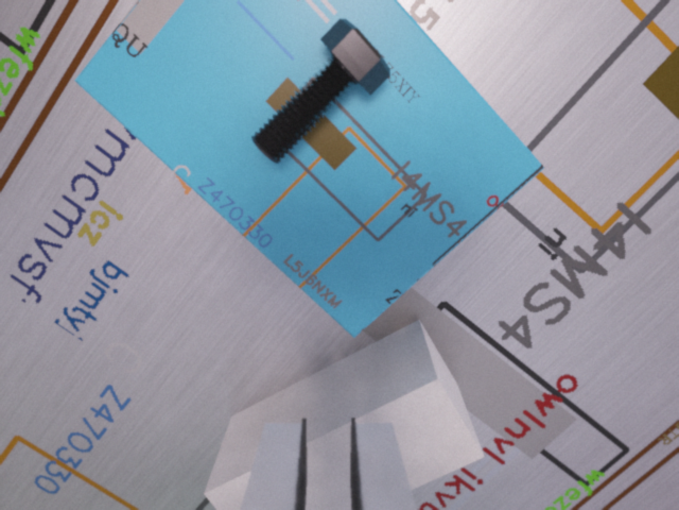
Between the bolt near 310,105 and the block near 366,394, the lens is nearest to the bolt.
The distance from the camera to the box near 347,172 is 141 mm.
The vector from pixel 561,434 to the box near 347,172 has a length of 135 mm.
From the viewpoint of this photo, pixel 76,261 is 178 mm away.
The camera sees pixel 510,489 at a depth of 204 mm.
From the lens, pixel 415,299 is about 180 mm away.
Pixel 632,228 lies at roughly 172 mm from the camera.
